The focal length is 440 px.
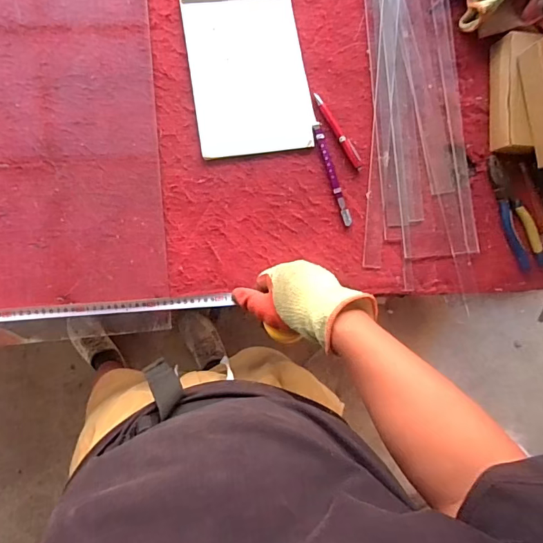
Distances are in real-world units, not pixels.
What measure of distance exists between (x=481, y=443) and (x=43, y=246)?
0.582m

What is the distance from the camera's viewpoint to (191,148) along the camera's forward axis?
0.653 m

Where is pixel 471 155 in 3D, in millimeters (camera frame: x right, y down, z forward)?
(331, -197, 747)

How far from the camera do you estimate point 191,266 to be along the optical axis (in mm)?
644

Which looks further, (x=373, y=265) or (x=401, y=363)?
(x=373, y=265)

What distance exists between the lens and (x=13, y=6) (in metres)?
0.601

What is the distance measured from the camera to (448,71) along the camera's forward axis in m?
0.736

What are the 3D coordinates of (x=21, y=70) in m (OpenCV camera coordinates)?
(-0.368, -0.295, 0.603)

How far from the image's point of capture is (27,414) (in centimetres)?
135.6

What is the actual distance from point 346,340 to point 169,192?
0.336 metres

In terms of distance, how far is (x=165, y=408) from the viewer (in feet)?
1.411

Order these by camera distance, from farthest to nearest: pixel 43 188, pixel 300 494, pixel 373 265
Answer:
pixel 373 265 > pixel 43 188 > pixel 300 494

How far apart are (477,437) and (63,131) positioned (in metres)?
0.639

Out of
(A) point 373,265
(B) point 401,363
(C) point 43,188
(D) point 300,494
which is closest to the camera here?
(D) point 300,494

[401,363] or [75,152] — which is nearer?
[401,363]

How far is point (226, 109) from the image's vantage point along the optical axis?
66.4cm

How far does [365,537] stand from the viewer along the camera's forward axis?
0.267m

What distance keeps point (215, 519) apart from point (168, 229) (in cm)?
42.4

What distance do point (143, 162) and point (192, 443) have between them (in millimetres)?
433

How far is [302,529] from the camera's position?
30.3cm

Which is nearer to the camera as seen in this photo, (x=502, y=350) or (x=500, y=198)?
(x=500, y=198)

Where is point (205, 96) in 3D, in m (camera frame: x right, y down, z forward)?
(-0.104, -0.272, 0.656)

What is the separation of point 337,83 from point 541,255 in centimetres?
44.6
